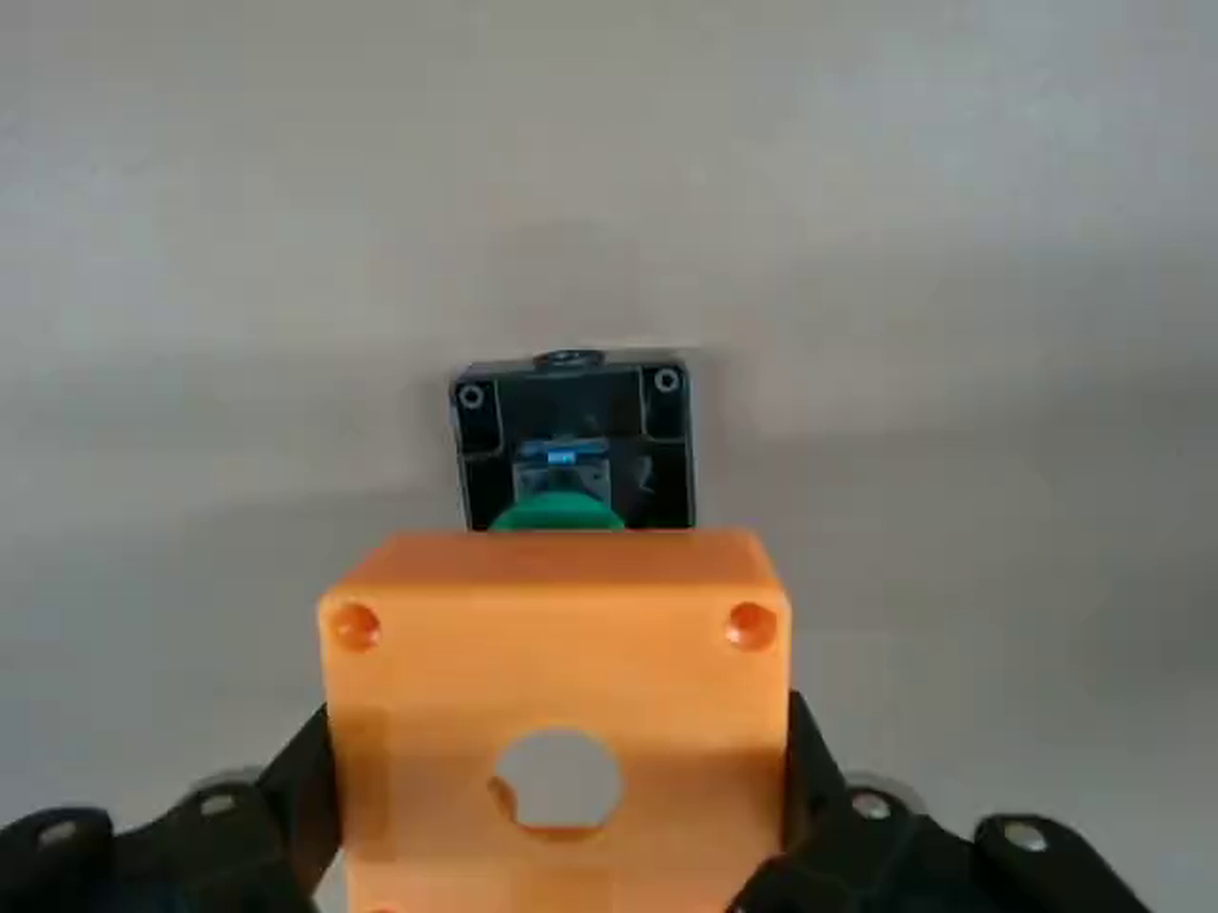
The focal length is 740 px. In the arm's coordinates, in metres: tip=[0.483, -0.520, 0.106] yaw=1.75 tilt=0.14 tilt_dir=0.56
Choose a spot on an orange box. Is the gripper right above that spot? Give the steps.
Orange box: pixel (467, 641)
Going straight down, the gripper lands at: (573, 706)
Gap right in the image ≈ -0.016 m
Gap up in the image ≈ 0.031 m
Image right, in the arm's axes = (cos(yaw), sin(yaw)) = (cos(1.75), sin(1.75)) = (-0.178, 0.984)
Image up, in the arm's axes = (-sin(yaw), cos(yaw)) = (-0.984, -0.178)
Move = gap right × image right + gap up × image up = -0.016 × (-0.178, 0.984) + 0.031 × (-0.984, -0.178) = (-0.028, -0.021) m
New position = tip + move = (0.483, -0.520) + (-0.028, -0.021) = (0.455, -0.541) m
Distance to move = √((-0.028)² + (-0.021)²) = 0.035 m
Lined up (within 0.02 m)? 0.035 ≥ 0.02, so no
